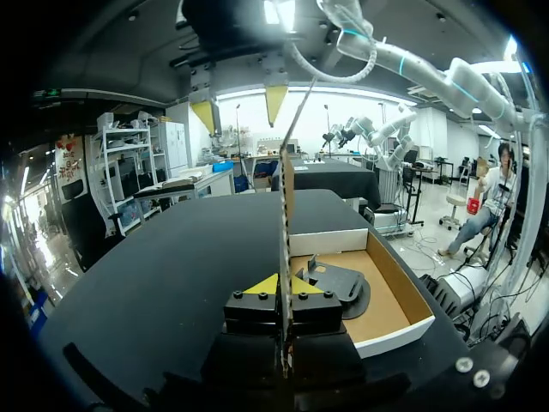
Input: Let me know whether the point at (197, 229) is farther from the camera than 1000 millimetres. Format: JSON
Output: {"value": false}
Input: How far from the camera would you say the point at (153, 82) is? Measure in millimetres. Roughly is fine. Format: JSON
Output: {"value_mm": 2275}
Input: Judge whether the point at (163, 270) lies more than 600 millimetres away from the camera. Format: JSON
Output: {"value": false}
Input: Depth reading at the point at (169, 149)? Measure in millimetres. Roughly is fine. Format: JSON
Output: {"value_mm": 3107}
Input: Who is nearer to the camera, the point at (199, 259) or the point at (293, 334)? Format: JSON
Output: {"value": "point at (293, 334)"}
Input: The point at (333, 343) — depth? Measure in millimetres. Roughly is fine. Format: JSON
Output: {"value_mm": 56}
